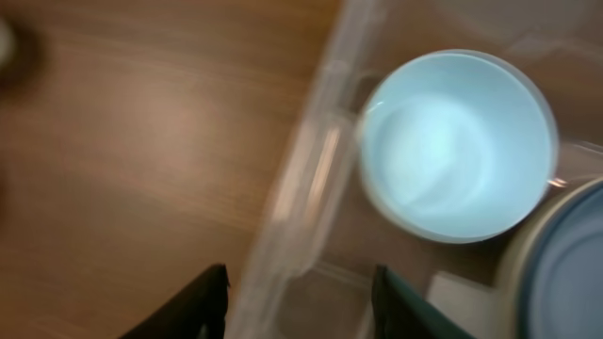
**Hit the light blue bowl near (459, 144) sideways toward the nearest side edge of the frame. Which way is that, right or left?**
right

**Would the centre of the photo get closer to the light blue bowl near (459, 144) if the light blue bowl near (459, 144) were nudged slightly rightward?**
no

